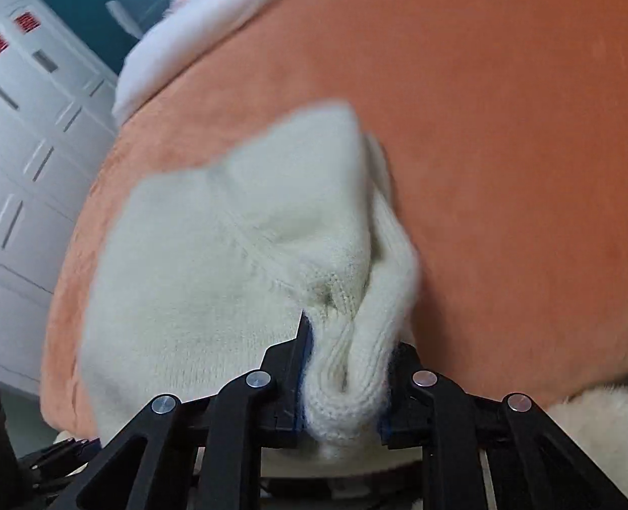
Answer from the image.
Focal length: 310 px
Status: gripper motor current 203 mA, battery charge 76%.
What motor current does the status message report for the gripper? The reported gripper motor current is 203 mA.
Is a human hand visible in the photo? No, a human hand is not visible in the photo.
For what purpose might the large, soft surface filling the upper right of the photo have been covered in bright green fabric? The fabric covering that surface is orange rather than bright green.
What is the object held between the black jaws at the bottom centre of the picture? It is a white or cream knitted garment.
Camera distance of the white knitted garment at (239, 247)? 146 millimeters
